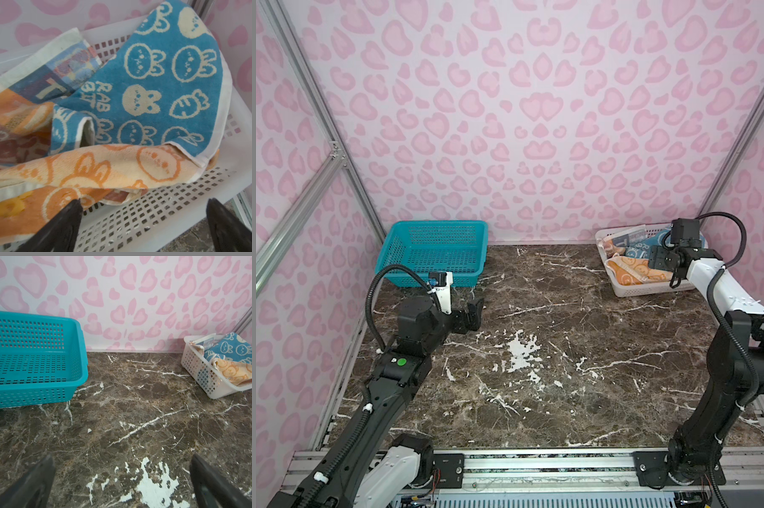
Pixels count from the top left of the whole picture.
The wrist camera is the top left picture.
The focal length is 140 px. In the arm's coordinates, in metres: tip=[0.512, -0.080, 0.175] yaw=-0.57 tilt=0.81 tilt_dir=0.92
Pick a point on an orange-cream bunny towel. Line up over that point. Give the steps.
Orange-cream bunny towel: pixel (117, 168)
Spot straight below the gripper: (135, 191)
Offset right in the image ≈ -0.023 m
Offset up in the image ≈ 0.028 m
Image right, in the arm's axes = (cos(yaw), sin(yaw)) = (cos(-0.57), sin(-0.57)) = (0.842, -0.540)
Image up, in the arm's axes = (-sin(yaw), cos(yaw)) = (0.540, 0.842)
Move = offset right · image right + offset up · image up = -0.023 · (0.842, -0.540) + 0.028 · (0.540, 0.842) = (-0.004, 0.036) m
New position = tip + move = (0.512, -0.080) + (-0.004, 0.036) = (0.508, -0.044) m
Length of the move = √((-0.004)² + 0.036²) = 0.036 m
Lined up already (within 0.02 m)? 0.036 ≥ 0.02, so no
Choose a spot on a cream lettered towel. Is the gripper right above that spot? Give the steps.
Cream lettered towel: pixel (47, 87)
Spot straight below the gripper: (135, 191)
Offset right in the image ≈ -0.137 m
Offset up in the image ≈ 0.141 m
Image right, in the arm's axes = (cos(yaw), sin(yaw)) = (cos(-0.57), sin(-0.57)) = (0.842, -0.540)
Image up, in the arm's axes = (-sin(yaw), cos(yaw)) = (0.540, 0.842)
Move = offset right · image right + offset up · image up = -0.137 · (0.842, -0.540) + 0.141 · (0.540, 0.842) = (-0.039, 0.193) m
New position = tip + move = (0.512, -0.080) + (-0.039, 0.193) = (0.473, 0.113) m
Length of the move = √((-0.039)² + 0.193²) = 0.197 m
Lined up (within 0.02 m)? 0.197 ≥ 0.02, so no
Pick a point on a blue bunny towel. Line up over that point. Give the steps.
Blue bunny towel: pixel (161, 87)
Spot straight below the gripper: (135, 191)
Offset right in the image ≈ 0.040 m
Offset up in the image ≈ 0.152 m
Image right, in the arm's axes = (cos(yaw), sin(yaw)) = (cos(-0.57), sin(-0.57)) = (0.842, -0.540)
Image up, in the arm's axes = (-sin(yaw), cos(yaw)) = (0.540, 0.842)
Move = offset right · image right + offset up · image up = 0.040 · (0.842, -0.540) + 0.152 · (0.540, 0.842) = (0.116, 0.106) m
New position = tip + move = (0.512, -0.080) + (0.116, 0.106) = (0.628, 0.026) m
Length of the move = √(0.116² + 0.106²) = 0.157 m
Lined up already (within 0.02 m)? 0.157 ≥ 0.02, so no
